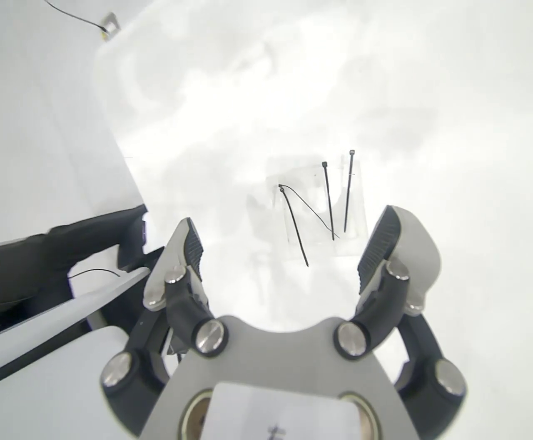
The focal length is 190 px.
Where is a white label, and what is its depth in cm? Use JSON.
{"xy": [241, 411], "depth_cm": 4.4}
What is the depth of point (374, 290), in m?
0.072
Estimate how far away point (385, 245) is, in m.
0.086
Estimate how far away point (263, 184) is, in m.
0.233
